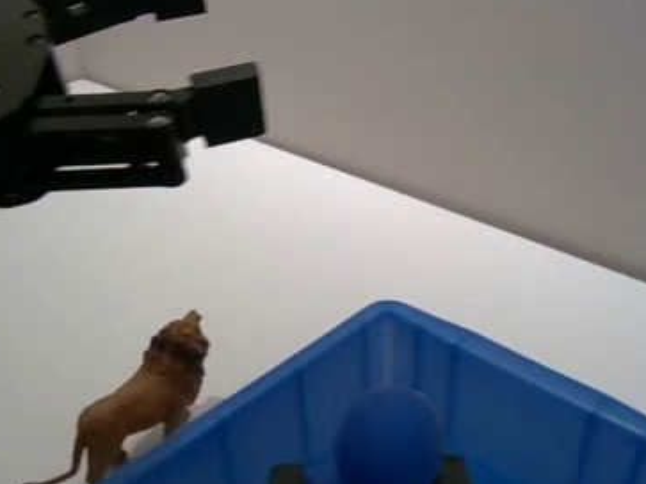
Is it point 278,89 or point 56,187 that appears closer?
point 56,187

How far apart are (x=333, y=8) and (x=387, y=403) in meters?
0.52

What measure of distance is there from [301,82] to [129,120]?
20.53 inches

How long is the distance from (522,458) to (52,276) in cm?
37.9

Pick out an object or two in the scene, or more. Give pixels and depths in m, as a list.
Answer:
- brown doll [137, 408]: 0.350 m

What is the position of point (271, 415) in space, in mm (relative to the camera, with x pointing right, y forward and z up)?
(-24, 324, -82)

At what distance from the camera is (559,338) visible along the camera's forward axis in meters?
0.45

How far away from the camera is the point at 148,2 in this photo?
0.24 metres

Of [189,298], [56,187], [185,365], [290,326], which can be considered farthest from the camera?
[189,298]

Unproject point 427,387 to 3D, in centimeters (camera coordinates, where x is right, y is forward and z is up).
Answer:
(5.6, 36.4, -7.7)

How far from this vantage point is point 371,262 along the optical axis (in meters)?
0.54

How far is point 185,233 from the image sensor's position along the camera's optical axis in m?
0.59

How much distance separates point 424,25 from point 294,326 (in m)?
0.26

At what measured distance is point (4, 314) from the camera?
50.5cm

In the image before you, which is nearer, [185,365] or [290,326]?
[185,365]

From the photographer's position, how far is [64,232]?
1.979ft

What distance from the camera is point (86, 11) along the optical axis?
0.781ft

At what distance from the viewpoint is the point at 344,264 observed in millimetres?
538
